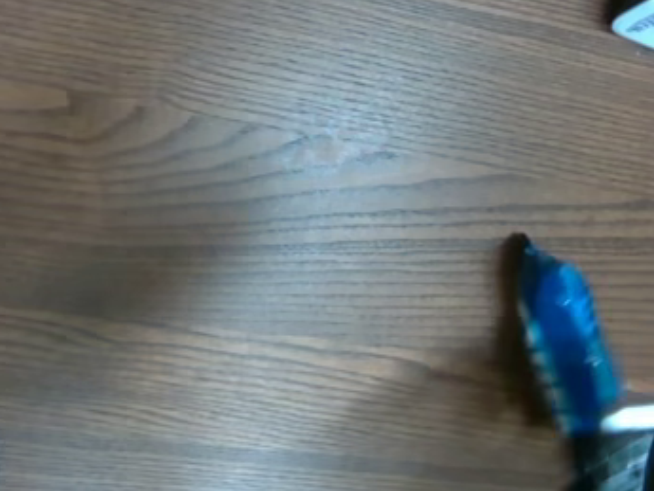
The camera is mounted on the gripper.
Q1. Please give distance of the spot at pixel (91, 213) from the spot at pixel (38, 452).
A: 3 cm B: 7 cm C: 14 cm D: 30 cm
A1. C

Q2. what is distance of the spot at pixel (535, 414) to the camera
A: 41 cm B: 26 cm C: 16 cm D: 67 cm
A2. A

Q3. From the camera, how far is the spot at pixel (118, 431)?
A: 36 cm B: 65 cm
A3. A

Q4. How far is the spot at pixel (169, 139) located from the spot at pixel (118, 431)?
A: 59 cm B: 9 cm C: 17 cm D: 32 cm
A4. C

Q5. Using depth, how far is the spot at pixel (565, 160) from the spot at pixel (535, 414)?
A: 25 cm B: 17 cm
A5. B

